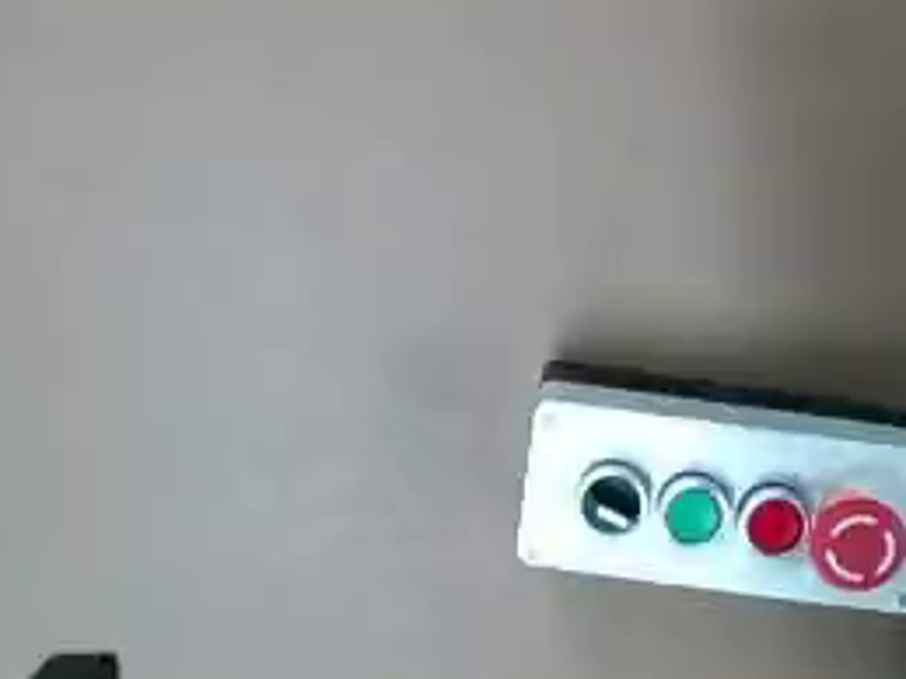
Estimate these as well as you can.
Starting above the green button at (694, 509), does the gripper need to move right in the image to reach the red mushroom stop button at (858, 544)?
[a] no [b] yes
[b]
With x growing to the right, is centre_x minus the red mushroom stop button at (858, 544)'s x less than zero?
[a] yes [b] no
[a]
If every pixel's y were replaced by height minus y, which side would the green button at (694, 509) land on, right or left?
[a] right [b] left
[a]
